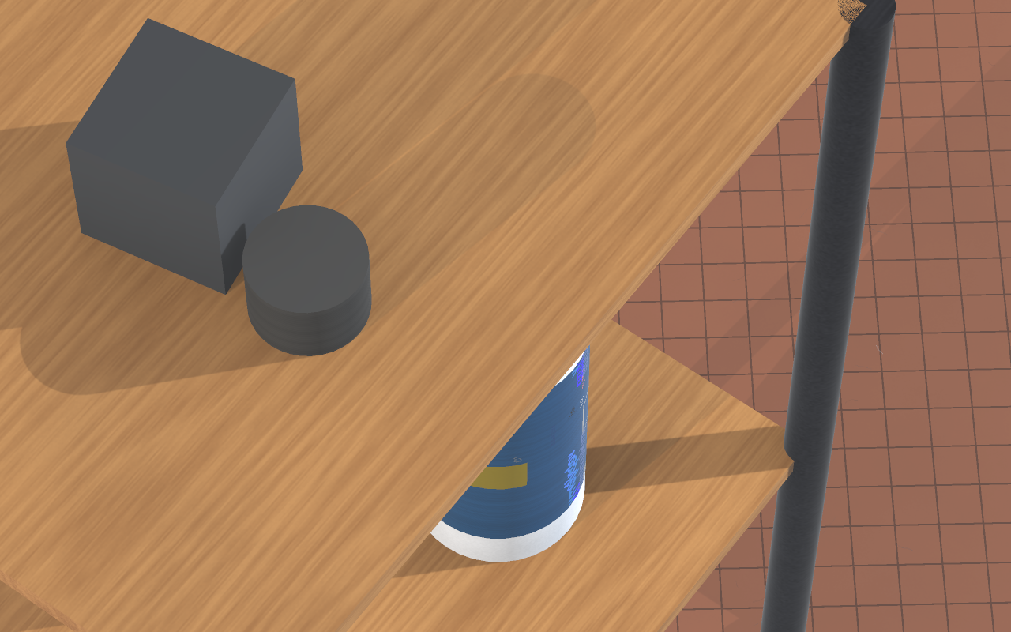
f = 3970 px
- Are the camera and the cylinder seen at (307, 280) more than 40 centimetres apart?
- Yes
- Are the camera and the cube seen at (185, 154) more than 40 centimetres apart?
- Yes
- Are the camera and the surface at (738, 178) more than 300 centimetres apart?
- No
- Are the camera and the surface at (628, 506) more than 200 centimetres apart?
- No
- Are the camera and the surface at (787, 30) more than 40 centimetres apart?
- Yes
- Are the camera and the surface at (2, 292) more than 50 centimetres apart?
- Yes
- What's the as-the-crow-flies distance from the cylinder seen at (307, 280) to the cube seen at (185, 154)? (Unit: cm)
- Approximately 4.1 centimetres
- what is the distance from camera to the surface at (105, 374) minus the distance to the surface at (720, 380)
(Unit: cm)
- Approximately -79.7 centimetres
